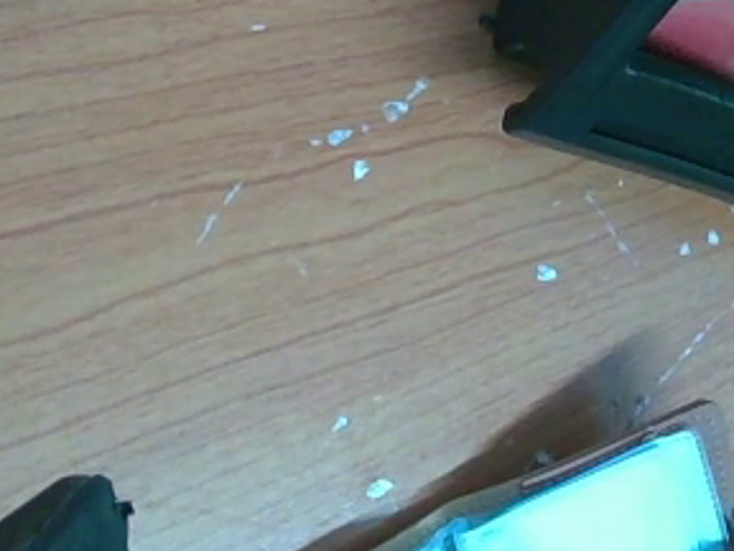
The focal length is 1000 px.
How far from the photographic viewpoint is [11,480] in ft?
0.61

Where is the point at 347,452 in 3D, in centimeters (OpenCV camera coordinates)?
(-0.4, 3.8, 22.4)

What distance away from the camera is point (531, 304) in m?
0.25

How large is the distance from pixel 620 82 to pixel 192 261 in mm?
95

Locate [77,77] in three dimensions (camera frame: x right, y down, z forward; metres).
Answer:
(-0.055, -0.038, 0.189)

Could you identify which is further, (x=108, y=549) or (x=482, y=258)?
(x=482, y=258)

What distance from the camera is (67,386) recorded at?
191mm

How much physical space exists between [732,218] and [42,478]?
0.660 feet

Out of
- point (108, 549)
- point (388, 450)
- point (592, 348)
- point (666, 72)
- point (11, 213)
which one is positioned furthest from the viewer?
point (592, 348)

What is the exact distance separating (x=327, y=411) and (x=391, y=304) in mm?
28

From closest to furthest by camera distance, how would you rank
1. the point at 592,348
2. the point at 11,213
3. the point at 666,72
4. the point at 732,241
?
the point at 11,213, the point at 666,72, the point at 592,348, the point at 732,241

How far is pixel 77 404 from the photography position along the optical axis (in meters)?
0.19

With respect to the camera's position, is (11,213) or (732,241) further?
(732,241)

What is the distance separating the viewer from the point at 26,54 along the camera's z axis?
18.4cm

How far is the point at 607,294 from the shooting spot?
0.862 feet

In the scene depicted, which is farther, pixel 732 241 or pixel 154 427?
pixel 732 241

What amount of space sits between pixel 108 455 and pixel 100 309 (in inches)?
1.09

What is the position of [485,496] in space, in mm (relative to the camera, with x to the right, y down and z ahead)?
(28, 50, 236)

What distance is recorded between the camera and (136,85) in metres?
0.20

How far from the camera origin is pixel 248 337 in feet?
0.69

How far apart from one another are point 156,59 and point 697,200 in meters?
0.16

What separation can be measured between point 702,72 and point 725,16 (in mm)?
13

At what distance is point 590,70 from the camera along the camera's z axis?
0.651ft
